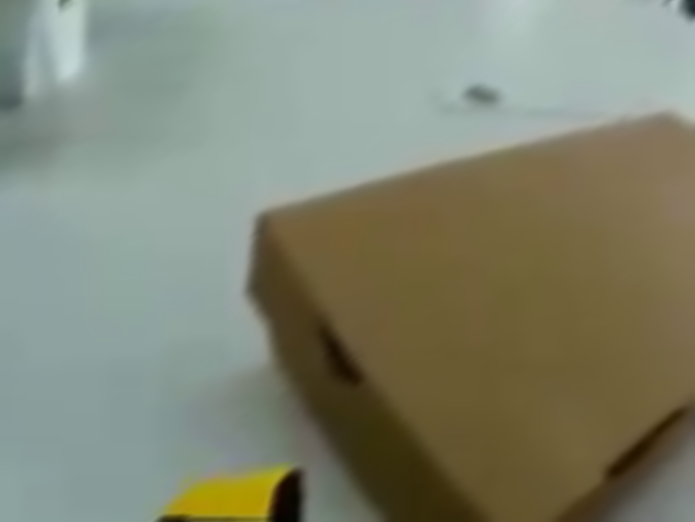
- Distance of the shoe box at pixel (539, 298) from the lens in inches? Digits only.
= 7.6
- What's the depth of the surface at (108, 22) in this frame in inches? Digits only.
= 24.8
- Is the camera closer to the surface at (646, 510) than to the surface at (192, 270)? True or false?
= True.
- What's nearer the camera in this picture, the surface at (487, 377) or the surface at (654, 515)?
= surface at (487, 377)
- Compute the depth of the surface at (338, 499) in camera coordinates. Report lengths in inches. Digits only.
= 8.9
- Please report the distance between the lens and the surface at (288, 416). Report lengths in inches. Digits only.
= 10.1
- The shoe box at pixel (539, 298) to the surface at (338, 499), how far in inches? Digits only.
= 4.8
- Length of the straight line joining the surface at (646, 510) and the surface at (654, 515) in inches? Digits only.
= 0.2
